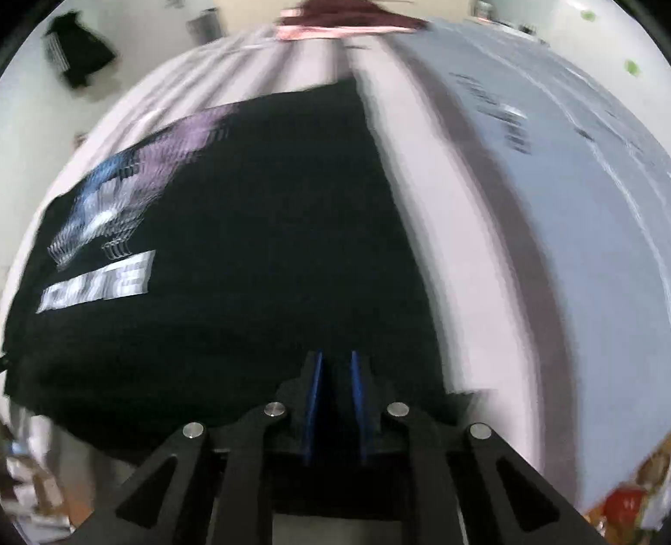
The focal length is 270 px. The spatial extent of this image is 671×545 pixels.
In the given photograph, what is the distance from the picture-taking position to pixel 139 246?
0.593ft

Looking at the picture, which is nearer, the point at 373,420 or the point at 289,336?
the point at 373,420

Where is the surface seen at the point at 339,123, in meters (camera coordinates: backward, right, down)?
(-0.228, 0.004, -0.142)

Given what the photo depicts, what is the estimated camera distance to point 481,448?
0.179ft

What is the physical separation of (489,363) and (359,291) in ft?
0.272

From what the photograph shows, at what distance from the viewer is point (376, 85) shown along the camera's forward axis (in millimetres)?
280

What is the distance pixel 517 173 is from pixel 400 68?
0.873 ft

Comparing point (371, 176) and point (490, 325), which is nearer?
point (490, 325)

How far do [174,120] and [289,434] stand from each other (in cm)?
45.7

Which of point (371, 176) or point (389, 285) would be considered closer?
point (389, 285)

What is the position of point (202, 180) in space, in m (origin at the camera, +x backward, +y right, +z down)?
(-0.206, -0.116, -0.082)

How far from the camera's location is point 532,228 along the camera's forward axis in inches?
6.26

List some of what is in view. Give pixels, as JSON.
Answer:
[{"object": "black garment", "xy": [76, 53]}]

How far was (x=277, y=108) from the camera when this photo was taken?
25.3 centimetres

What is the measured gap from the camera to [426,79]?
11.42 inches

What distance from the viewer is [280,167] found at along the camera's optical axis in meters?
0.200

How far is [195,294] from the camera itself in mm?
153

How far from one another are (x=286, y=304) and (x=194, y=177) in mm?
161
